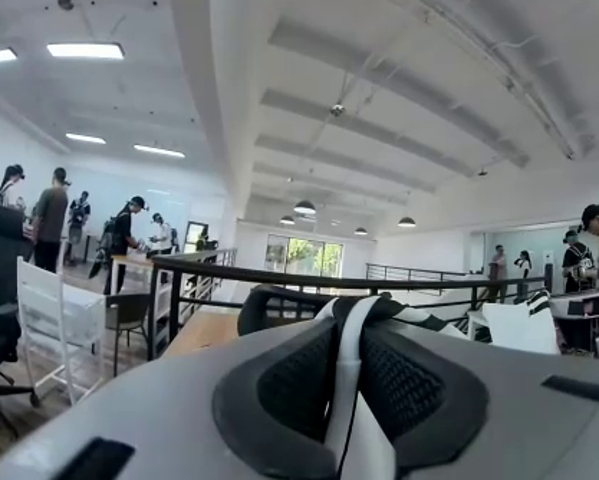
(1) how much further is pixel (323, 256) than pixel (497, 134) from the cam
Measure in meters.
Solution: 3.72 metres
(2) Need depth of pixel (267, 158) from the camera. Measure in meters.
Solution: 5.85 metres
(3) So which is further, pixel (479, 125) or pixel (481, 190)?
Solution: pixel (481, 190)
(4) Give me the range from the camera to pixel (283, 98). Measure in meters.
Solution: 3.45 metres
